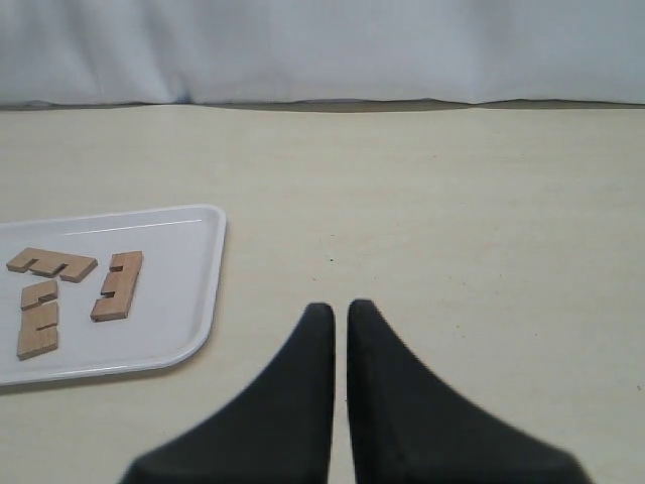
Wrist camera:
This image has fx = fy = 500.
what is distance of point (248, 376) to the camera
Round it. 0.33 metres
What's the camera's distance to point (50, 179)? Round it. 0.56 metres
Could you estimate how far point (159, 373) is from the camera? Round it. 0.33 metres
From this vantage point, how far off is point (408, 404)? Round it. 0.07 metres
